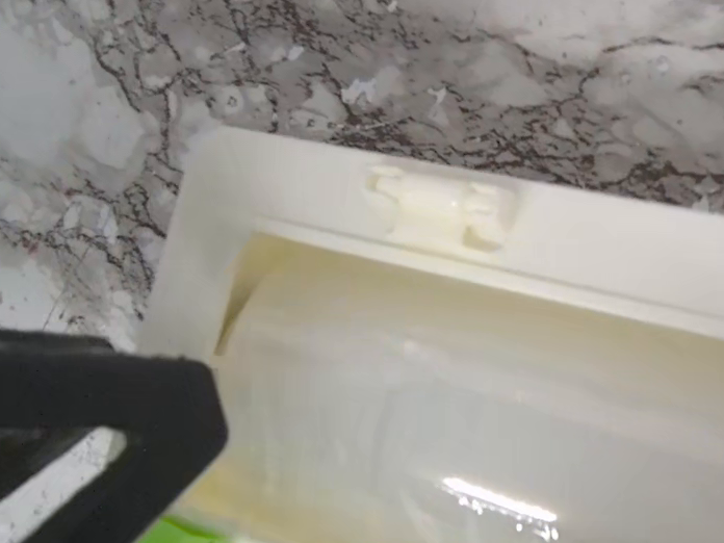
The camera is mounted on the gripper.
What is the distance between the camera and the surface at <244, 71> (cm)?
I'd estimate 26.9 centimetres.

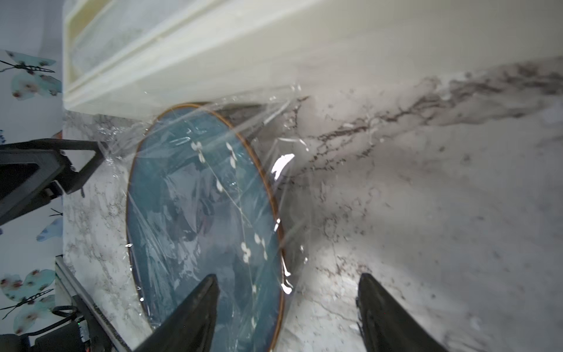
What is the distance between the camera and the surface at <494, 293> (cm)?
I'd estimate 8.9 centimetres.

